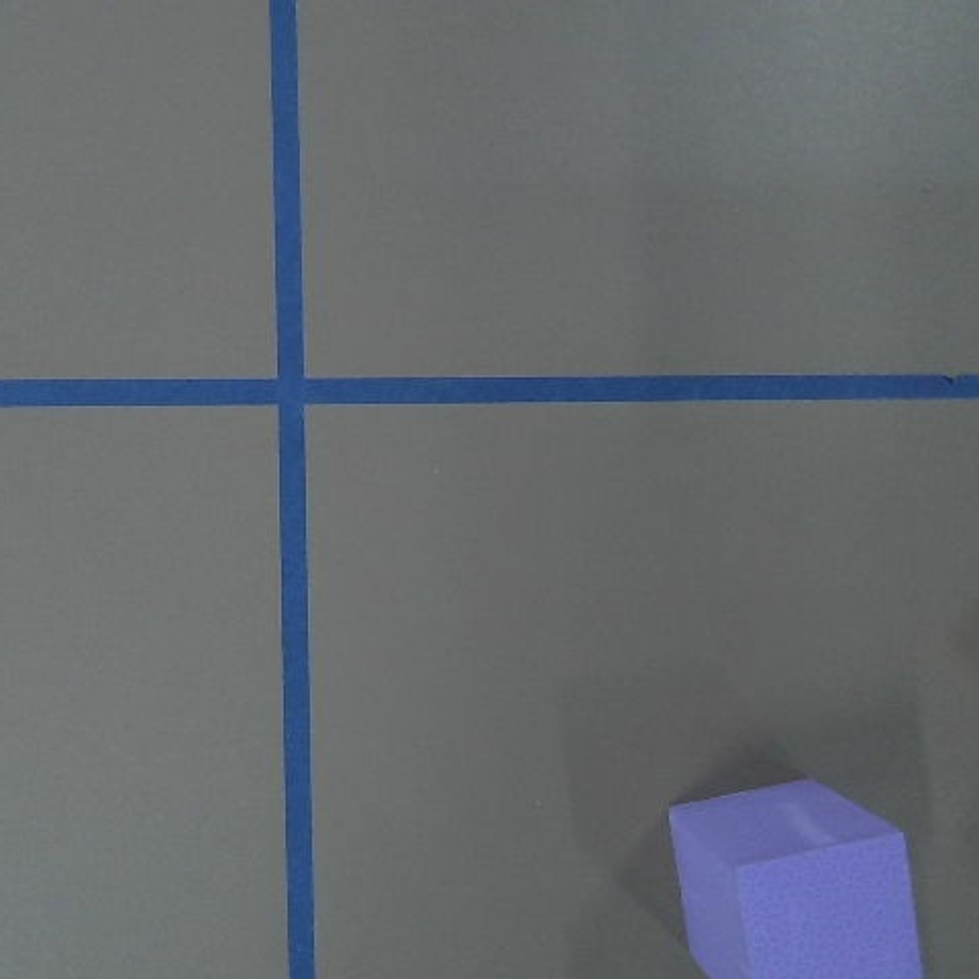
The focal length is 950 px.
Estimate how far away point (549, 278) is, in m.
0.37
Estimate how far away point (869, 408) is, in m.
0.38
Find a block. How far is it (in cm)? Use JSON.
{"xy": [796, 882], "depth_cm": 31.6}
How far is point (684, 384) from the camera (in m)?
0.37
